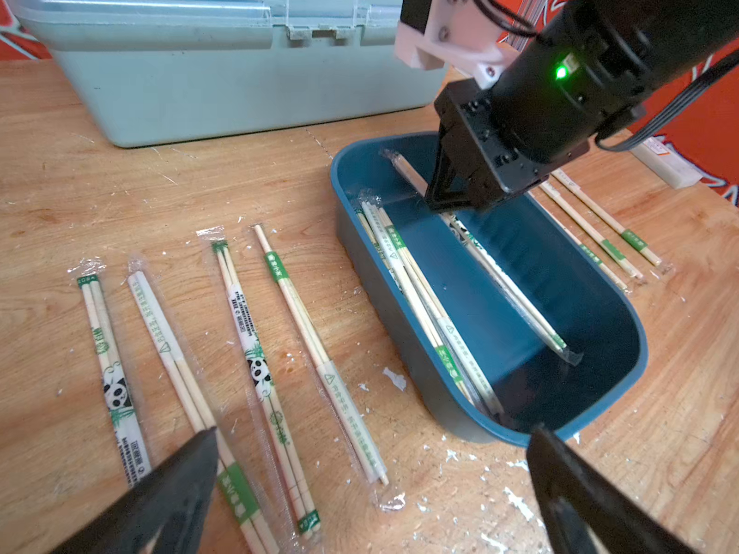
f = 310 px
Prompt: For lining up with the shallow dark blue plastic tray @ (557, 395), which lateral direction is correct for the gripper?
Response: right

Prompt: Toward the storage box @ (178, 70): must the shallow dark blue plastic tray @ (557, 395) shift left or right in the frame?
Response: left

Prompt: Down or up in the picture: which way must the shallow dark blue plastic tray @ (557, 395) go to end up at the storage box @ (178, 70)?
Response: up

